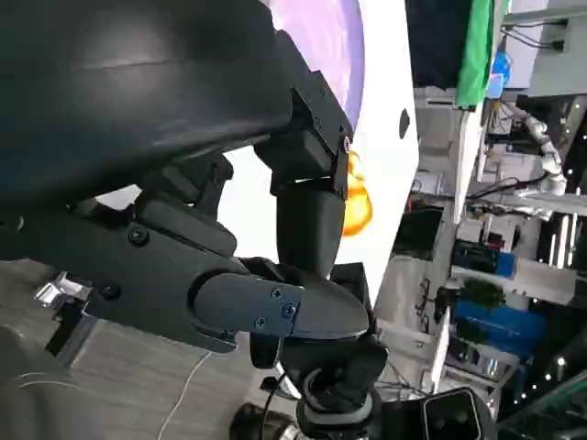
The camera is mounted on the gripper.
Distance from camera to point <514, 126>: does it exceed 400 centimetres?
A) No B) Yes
A
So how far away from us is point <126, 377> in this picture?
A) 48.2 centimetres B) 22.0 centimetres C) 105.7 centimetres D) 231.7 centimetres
C
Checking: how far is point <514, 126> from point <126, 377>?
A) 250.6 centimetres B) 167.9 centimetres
A
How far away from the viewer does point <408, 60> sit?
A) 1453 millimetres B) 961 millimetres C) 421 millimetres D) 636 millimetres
D
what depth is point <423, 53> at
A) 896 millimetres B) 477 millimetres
A
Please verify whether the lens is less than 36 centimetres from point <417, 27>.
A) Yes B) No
B
